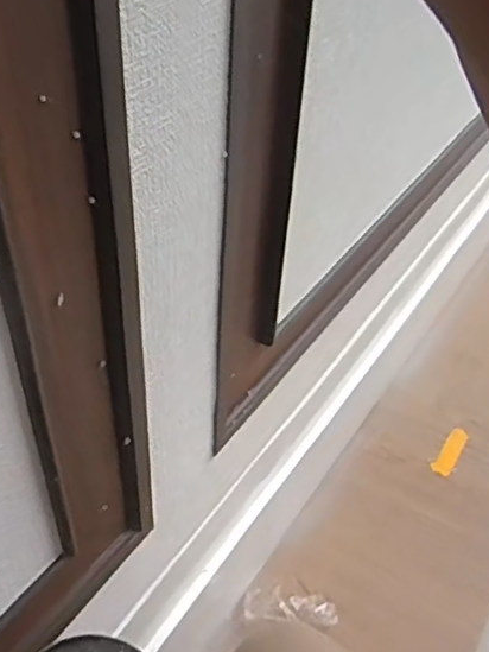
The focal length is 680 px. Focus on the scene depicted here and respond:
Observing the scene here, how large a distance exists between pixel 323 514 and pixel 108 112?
0.88 metres

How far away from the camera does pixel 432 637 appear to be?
3.185 feet

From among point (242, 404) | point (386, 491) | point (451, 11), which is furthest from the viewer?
point (386, 491)

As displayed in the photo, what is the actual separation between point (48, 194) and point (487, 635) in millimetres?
921

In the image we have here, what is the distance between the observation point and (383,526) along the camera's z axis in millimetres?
1093

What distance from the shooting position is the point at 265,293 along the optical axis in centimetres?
63.9

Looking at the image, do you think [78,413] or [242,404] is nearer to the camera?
[78,413]

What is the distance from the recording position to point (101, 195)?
38.1cm

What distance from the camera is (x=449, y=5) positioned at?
0.746ft

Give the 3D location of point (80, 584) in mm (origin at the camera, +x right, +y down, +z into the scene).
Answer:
(-143, 225, 585)

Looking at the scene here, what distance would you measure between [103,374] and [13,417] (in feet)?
0.28

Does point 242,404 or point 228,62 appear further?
point 242,404

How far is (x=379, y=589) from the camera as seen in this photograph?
39.99 inches

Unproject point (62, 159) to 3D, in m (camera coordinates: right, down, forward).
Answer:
(-0.096, -0.088, 0.352)

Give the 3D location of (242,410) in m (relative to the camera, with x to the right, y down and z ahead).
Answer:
(-0.002, 0.089, 0.720)

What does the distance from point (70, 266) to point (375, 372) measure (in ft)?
3.27

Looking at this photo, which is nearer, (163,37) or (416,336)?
(163,37)

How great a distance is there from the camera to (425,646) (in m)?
0.96

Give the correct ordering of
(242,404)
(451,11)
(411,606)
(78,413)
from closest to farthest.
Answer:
(451,11) < (78,413) < (242,404) < (411,606)

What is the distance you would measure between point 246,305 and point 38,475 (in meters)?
0.27

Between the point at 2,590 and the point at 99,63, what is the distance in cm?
35.4

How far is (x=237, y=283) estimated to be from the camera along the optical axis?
584 mm

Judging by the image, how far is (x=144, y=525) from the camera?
24.08 inches
